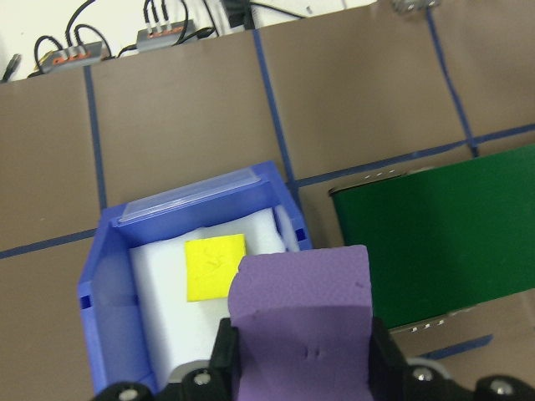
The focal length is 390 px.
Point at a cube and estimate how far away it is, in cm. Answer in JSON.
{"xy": [213, 266], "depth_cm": 38.1}
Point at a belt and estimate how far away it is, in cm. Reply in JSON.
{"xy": [435, 238], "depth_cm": 40.8}
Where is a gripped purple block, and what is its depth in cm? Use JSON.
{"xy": [303, 321], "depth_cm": 13.7}
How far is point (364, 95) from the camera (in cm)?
52.9
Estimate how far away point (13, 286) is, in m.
0.47
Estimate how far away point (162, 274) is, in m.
0.43
